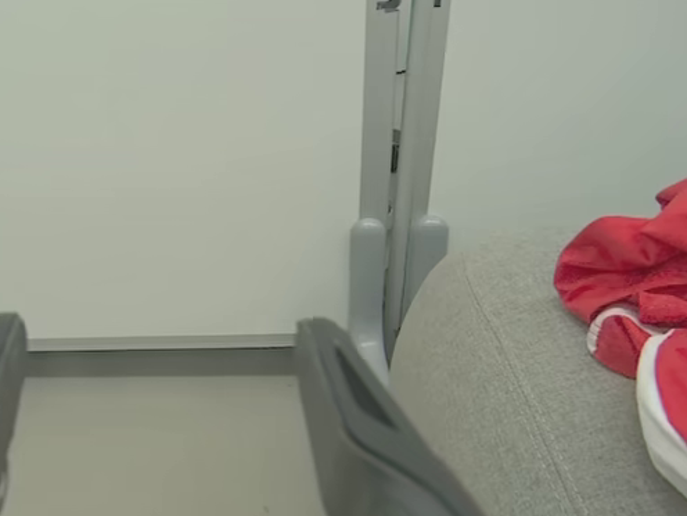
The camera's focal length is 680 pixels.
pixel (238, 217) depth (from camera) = 81 centimetres
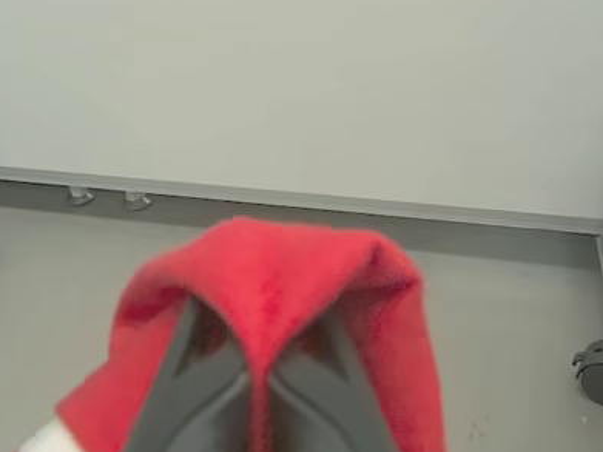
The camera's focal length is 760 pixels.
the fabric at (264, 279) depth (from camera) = 10 centimetres
